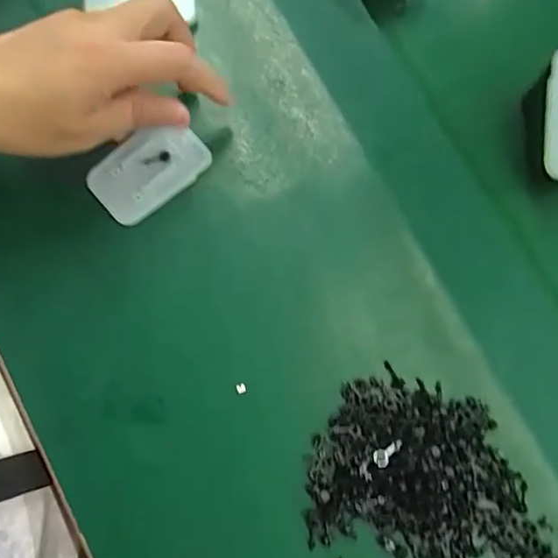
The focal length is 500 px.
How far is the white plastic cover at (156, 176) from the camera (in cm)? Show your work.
Opposite edges: (101, 205), (195, 133)
True span: about 7.0 cm
Span in pixels = sqrt((195 - 101)^2 + (205 - 133)^2) = 118 px
Distance = focal length * true span / span in pixels = 500 * 7.0 / 118 = 29.7 cm
